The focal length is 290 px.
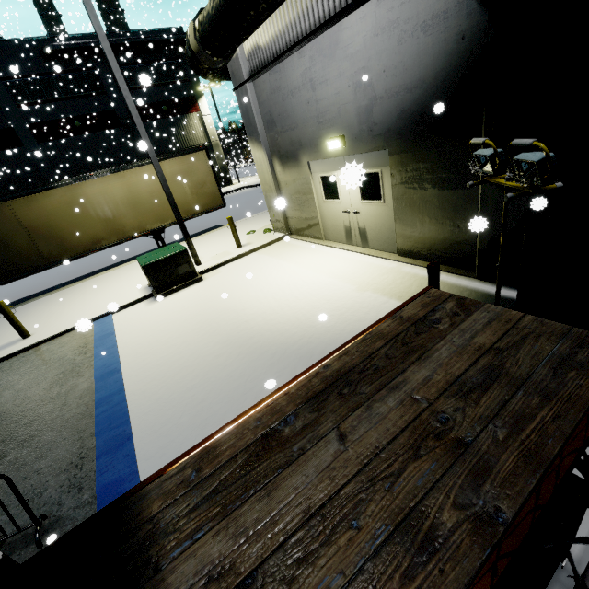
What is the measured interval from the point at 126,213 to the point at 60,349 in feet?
23.2

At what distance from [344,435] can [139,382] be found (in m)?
5.34

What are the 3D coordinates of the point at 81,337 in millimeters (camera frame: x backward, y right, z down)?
(-7781, -5629, 1131)

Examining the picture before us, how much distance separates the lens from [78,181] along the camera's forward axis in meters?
11.3

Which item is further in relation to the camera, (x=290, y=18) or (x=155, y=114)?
(x=155, y=114)

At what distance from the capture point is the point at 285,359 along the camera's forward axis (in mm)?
5035

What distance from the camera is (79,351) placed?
7.11 metres

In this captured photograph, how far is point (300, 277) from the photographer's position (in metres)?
7.83

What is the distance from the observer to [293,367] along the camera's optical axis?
480cm

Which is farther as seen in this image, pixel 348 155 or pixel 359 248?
pixel 359 248

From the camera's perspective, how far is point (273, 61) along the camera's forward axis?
760 centimetres

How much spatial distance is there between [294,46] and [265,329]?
258 inches

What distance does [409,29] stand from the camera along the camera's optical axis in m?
4.98

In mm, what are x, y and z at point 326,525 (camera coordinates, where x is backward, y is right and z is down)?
(-977, 105, 765)

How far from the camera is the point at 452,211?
5.77 m

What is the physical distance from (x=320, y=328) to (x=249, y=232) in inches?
318

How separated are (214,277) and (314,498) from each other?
8.84 m

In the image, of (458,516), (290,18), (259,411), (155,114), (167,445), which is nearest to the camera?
(458,516)

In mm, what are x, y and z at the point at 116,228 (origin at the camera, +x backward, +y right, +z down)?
(-12438, -7521, -2779)

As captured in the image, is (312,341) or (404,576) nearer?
(404,576)

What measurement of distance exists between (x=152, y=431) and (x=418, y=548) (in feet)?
14.5

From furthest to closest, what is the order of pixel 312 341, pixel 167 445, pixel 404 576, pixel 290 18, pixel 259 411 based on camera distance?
pixel 290 18
pixel 312 341
pixel 167 445
pixel 259 411
pixel 404 576

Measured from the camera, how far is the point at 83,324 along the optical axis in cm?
237
